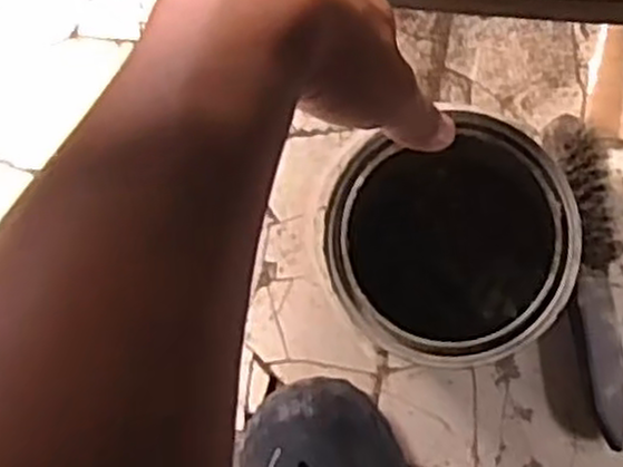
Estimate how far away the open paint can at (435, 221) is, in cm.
57.3
